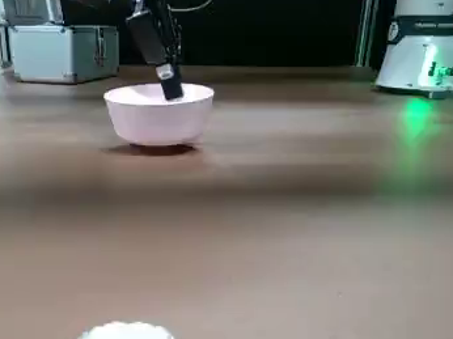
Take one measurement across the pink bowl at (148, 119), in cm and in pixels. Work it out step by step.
Real size ≈ 9.9 cm
Edges: (110, 115), (208, 115)
Size in pixels = 208 - 110 = 98 px
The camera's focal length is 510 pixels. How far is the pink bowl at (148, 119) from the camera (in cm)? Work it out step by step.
Depth = focal length * real size / size in pixels = 510 * 9.9 / 98 = 51.5 cm
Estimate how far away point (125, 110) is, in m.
0.50
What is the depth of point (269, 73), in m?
1.36
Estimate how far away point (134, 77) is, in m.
1.28
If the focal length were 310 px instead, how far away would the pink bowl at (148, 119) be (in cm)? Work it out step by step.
Depth = focal length * real size / size in pixels = 310 * 9.9 / 98 = 31.3 cm
